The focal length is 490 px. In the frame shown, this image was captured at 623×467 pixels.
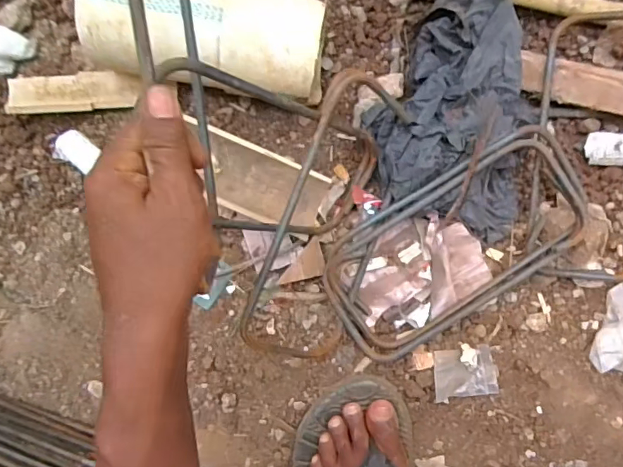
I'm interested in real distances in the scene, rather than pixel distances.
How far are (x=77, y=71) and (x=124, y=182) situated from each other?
33.4 centimetres

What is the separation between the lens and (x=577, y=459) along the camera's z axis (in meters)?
0.448

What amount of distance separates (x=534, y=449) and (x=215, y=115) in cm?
46.6

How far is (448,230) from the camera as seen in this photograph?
1.534 ft

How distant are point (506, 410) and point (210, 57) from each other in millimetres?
438

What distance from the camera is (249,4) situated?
429 mm

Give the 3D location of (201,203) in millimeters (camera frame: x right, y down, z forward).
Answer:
(-57, -16, 259)

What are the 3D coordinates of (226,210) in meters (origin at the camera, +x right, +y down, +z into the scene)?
(-0.085, -0.023, 0.506)

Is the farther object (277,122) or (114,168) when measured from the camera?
(277,122)

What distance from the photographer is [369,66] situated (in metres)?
0.519

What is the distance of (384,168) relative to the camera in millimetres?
462

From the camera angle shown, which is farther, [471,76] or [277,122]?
[277,122]

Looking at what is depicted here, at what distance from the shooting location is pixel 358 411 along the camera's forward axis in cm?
45.8

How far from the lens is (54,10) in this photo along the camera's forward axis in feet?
1.755

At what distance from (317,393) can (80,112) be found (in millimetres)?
369

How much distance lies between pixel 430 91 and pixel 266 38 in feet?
0.518

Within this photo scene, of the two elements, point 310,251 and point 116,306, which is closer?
point 116,306

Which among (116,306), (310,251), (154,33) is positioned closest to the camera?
(116,306)

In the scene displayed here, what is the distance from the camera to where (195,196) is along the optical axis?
0.258m

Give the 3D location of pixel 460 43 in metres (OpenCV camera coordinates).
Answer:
(0.142, -0.180, 0.459)

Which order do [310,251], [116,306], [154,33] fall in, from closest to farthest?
[116,306]
[154,33]
[310,251]

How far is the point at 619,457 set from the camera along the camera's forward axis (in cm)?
43.5

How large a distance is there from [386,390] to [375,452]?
0.190ft
